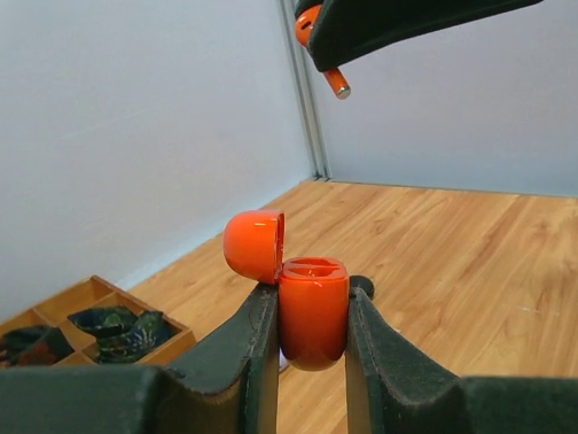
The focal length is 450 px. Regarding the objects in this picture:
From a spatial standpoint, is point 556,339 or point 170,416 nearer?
point 170,416

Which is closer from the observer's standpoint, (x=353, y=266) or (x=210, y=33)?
(x=353, y=266)

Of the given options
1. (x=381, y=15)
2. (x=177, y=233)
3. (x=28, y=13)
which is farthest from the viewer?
(x=177, y=233)

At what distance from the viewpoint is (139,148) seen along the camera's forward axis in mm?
729

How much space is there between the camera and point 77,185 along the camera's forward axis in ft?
2.171

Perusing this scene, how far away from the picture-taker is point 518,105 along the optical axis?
730 millimetres

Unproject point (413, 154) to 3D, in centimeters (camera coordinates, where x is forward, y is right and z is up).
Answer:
(89.7, 25.1, 12.6)

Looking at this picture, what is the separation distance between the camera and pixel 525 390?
3.1 cm

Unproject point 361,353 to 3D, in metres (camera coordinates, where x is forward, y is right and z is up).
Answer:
(0.089, 0.015, -0.027)

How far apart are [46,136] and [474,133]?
0.687 metres

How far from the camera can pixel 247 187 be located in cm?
90.8

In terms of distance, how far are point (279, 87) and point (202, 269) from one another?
44.2cm

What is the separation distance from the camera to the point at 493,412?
0.104 ft

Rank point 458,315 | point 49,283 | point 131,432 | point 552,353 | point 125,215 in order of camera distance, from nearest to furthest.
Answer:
point 131,432 < point 552,353 < point 458,315 < point 49,283 < point 125,215

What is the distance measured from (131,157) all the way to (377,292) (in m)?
0.438

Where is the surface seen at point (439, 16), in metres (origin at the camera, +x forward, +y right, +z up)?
(0.148, 0.050, 0.066)

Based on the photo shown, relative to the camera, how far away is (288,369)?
1.490 feet

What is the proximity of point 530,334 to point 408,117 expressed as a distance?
547 millimetres

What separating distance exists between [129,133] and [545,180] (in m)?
0.697

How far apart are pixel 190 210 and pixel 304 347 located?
714 millimetres

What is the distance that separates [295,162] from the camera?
101.2 centimetres

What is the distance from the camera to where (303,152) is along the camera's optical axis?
1031 mm

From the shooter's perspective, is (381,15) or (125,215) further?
(125,215)
